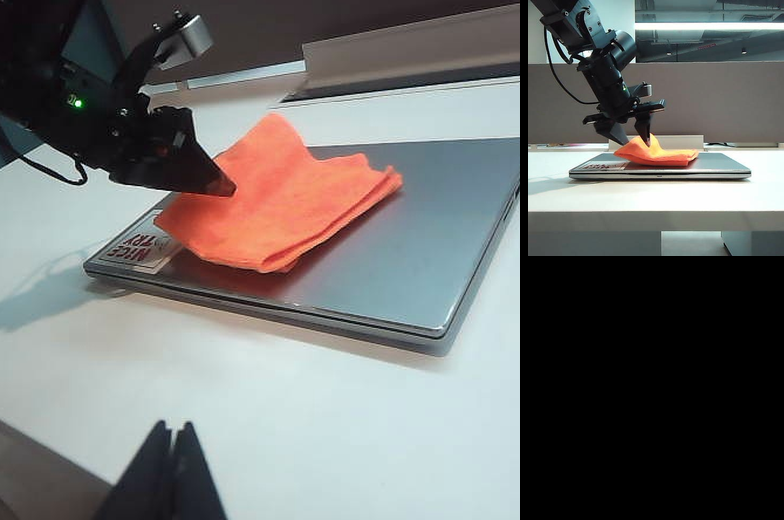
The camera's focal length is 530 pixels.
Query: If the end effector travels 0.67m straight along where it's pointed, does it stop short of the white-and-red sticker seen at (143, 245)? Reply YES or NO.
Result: NO
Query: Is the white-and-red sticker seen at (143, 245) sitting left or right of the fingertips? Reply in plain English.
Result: I'd say left.
